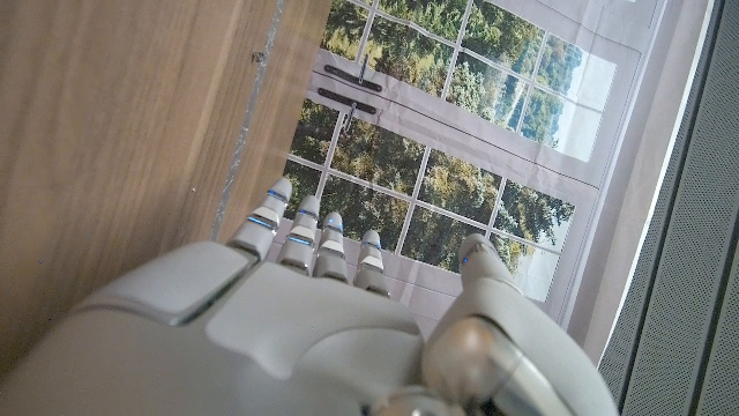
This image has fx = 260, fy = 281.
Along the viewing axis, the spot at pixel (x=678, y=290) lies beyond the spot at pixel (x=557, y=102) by 430 millimetres.
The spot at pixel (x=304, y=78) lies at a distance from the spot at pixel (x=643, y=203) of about 849 millimetres.
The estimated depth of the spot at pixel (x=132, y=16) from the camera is 113 millimetres.
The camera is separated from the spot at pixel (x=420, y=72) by 555 millimetres.
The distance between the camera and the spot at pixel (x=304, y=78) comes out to 471 millimetres.
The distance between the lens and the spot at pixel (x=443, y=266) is 583 millimetres.
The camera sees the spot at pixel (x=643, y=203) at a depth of 644 millimetres.
